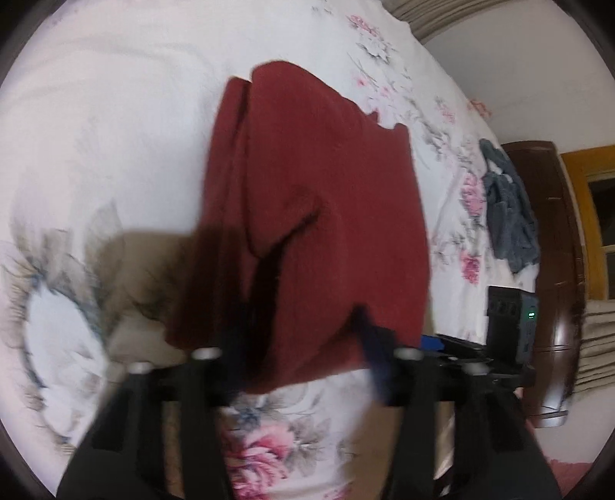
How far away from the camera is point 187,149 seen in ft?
0.492

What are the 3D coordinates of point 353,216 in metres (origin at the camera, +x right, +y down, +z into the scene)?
(0.033, -0.028, 0.176)

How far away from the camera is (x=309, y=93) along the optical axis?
160 mm

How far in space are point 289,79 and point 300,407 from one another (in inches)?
11.11

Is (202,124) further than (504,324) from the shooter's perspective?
No

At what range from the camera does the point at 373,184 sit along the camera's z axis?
0.203 meters

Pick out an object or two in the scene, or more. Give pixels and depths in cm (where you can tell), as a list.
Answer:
- dark red knit garment (315, 185): 15.3 cm
- floral bedsheet (115, 115)

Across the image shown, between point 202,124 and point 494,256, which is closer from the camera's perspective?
point 202,124

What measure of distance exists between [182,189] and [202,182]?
1.6cm

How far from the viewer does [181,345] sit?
11.5cm

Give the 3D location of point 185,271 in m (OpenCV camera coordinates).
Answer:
(-0.077, 0.011, 0.132)

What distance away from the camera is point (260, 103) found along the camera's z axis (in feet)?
0.440

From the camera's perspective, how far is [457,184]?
0.493 m

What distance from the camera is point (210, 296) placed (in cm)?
12.1

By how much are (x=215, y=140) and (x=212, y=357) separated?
0.138 m

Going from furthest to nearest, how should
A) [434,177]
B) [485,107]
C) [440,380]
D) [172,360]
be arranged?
[485,107] > [434,177] > [172,360] > [440,380]

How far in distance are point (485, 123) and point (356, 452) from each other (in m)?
1.725

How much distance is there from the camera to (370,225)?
0.189m
